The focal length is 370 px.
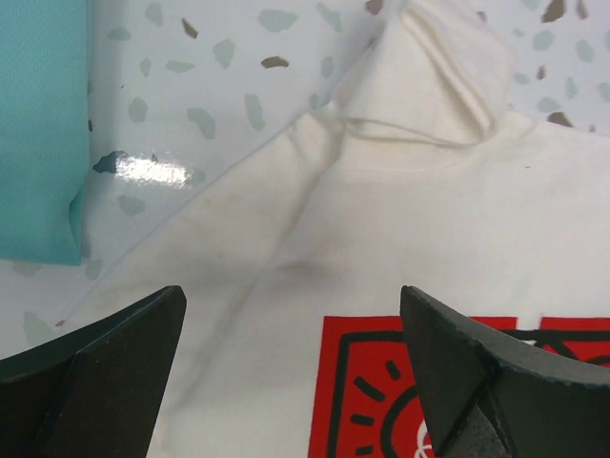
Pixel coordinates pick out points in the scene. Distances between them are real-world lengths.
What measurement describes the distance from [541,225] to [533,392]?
21.3 centimetres

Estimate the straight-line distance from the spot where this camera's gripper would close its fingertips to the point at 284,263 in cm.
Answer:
5.9

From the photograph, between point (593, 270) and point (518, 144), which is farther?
point (593, 270)

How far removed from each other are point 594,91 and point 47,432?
0.316 m

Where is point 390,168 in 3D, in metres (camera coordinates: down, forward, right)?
(-0.037, 0.214, 0.046)

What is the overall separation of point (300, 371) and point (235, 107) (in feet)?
0.494

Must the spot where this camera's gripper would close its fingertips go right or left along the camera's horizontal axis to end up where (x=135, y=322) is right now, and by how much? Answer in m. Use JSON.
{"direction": "left", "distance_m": 0.042}

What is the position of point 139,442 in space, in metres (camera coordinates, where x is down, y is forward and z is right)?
(0.062, 0.108, -0.050)

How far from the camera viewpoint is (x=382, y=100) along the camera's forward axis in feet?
0.638

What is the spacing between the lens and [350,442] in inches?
8.85

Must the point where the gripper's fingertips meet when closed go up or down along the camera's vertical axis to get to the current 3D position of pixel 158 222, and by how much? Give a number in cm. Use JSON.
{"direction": "up", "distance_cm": 2.9}

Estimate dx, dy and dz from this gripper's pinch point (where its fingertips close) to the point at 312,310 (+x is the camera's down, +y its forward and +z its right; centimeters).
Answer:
(2.0, 6.4, 0.9)

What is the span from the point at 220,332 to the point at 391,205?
120 millimetres

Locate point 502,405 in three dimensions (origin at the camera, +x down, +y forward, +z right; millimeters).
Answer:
(34, 71, 37)

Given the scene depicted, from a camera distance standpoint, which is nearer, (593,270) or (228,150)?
(228,150)

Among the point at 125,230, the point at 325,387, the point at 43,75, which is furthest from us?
the point at 325,387

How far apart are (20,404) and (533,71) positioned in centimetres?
28.1

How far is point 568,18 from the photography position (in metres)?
0.229

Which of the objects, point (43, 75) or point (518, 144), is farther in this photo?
point (518, 144)

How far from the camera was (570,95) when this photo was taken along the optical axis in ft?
0.770

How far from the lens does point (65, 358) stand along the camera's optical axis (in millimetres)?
78

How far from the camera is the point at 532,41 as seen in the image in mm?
226

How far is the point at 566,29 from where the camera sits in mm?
229

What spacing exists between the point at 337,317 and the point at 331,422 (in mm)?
65

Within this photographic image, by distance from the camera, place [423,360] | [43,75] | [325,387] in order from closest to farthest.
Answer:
[423,360] → [43,75] → [325,387]

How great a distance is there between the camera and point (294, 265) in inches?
8.17

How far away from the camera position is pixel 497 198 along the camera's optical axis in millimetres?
231
